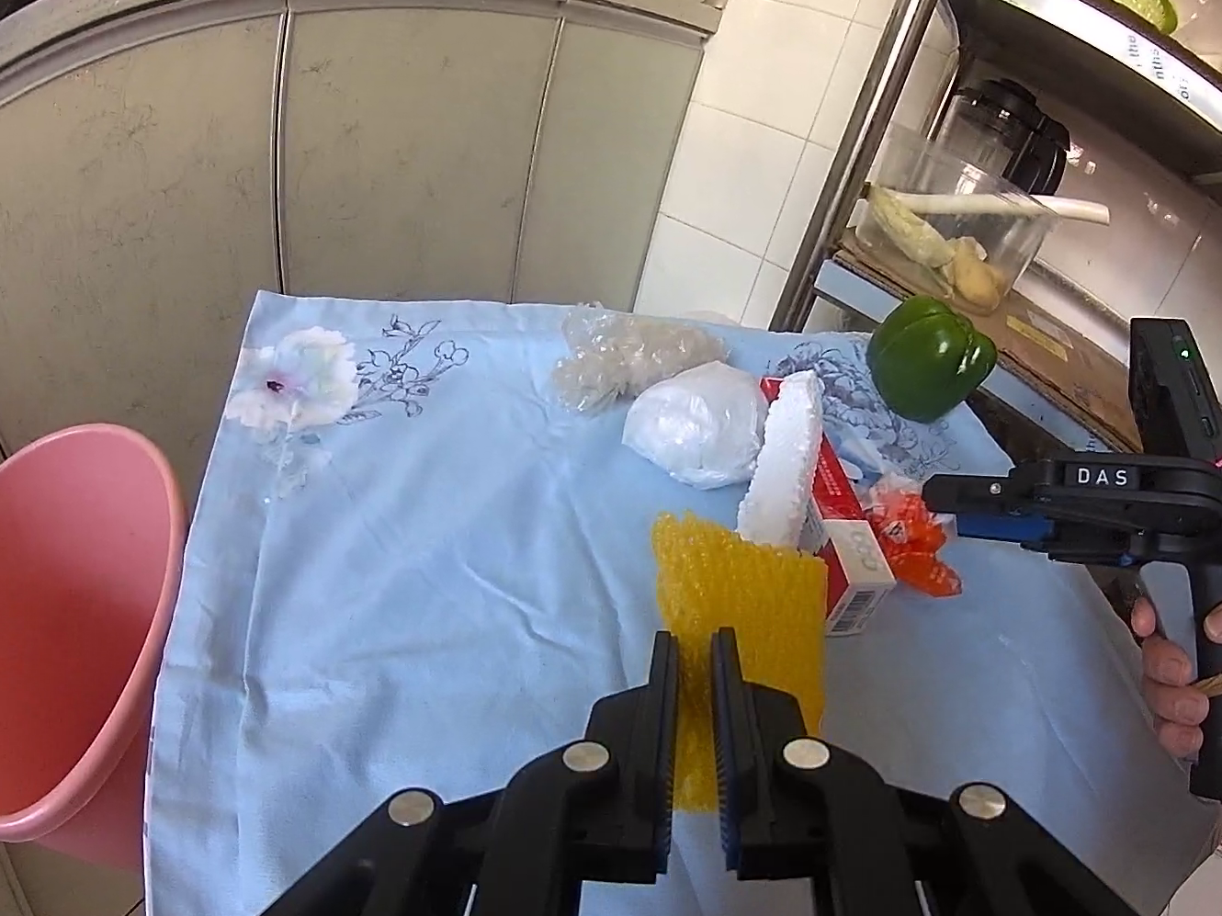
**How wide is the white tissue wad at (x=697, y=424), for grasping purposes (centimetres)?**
Looks like 6.0 centimetres.

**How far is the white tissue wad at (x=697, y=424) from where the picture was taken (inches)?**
Around 9.6 inches.

